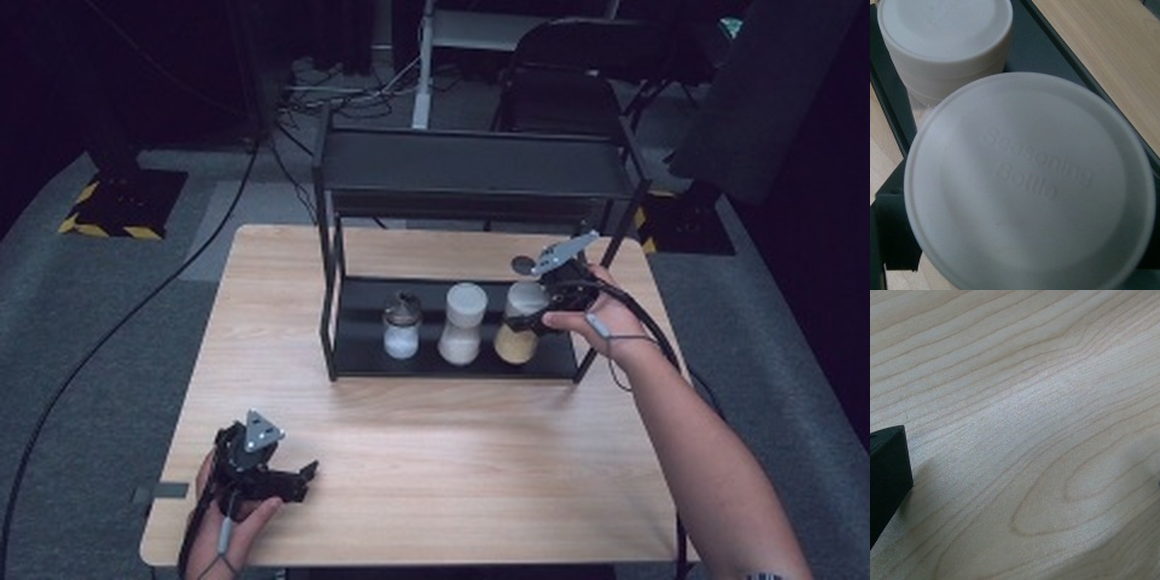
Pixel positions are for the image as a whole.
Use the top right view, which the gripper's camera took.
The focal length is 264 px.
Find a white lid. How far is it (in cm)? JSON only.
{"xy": [1030, 182], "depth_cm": 7.0}
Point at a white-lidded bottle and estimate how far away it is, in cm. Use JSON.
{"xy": [946, 28], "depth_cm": 9.9}
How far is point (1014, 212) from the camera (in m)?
0.067
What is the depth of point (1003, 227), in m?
0.066
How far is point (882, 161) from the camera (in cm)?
22.8
